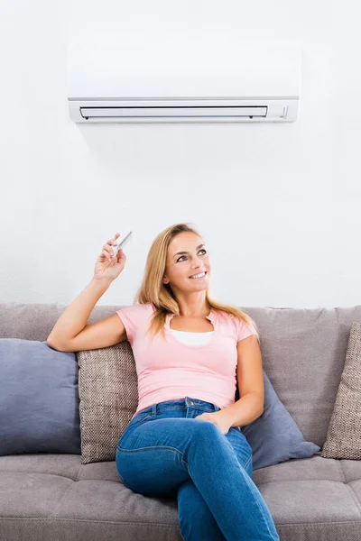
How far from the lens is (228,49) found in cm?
271

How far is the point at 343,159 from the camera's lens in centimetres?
279

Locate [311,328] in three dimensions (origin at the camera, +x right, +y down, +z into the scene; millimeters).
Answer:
(466, 206, 2346)

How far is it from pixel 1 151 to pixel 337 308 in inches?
61.5

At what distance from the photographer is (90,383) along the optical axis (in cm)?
220

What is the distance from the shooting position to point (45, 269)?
2869 mm

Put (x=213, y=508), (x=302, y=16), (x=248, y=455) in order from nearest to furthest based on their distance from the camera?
1. (x=213, y=508)
2. (x=248, y=455)
3. (x=302, y=16)

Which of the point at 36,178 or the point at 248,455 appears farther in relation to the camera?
the point at 36,178

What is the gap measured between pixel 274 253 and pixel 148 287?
71cm

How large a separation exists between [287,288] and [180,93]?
0.93 metres

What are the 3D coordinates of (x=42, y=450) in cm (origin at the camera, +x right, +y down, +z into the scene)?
(-46, 60, 219)

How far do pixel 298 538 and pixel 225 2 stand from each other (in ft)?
6.90

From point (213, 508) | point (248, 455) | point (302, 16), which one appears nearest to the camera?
point (213, 508)

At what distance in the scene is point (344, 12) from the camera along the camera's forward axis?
2.76 meters

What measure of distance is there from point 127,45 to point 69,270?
3.17 ft

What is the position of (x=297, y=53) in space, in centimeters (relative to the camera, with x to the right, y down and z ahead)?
(47, -87, 265)

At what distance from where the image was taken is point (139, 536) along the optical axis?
1.70m

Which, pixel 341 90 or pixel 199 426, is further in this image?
pixel 341 90

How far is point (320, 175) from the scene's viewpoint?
280 cm

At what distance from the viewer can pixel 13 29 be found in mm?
2818

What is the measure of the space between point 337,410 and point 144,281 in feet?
2.61

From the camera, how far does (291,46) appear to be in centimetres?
268

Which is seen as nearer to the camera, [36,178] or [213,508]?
[213,508]
